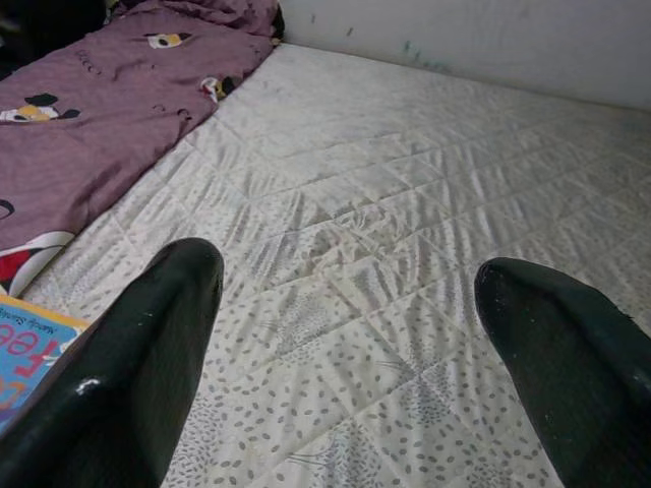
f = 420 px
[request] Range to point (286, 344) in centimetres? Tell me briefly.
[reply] 47.6 cm.
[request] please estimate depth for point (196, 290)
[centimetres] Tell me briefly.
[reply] The depth is 8.2 cm.
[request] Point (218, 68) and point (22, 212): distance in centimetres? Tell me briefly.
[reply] Just about 58.8 cm.
